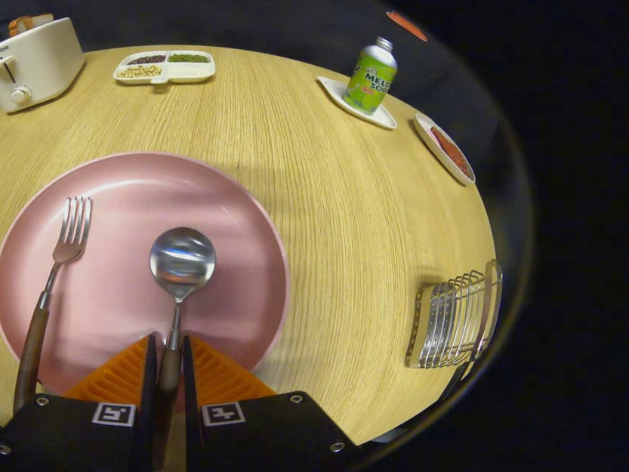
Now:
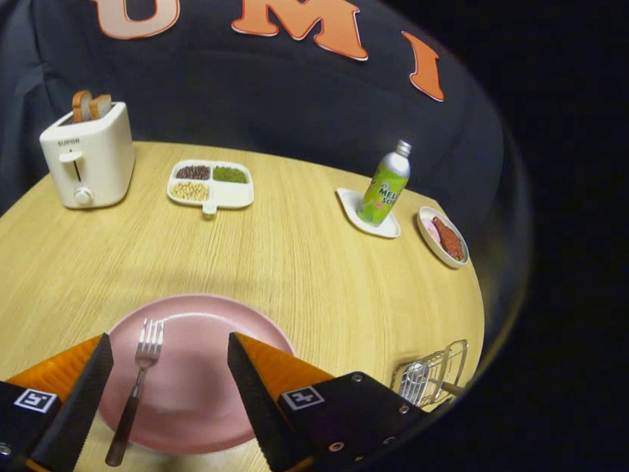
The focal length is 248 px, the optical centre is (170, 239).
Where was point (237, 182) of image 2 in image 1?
[196, 62]
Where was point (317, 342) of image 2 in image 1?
[311, 227]
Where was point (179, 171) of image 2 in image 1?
[131, 61]
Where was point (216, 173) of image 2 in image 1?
[172, 58]
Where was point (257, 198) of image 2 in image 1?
[221, 74]
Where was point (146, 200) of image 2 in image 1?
[91, 88]
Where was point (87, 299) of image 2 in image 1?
[14, 190]
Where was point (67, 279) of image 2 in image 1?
out of view
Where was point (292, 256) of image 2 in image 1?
[265, 123]
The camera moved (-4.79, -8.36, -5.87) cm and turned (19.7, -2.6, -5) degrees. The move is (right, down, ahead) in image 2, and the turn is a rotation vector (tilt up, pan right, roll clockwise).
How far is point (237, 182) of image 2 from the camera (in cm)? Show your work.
Same point in image 1: (196, 62)
Lens distortion: too large to triangulate
Depth by eye: about 46.7 cm
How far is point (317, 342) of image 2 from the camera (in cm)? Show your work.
Same point in image 1: (311, 227)
Lens distortion: too large to triangulate
Depth by eye: about 23.6 cm
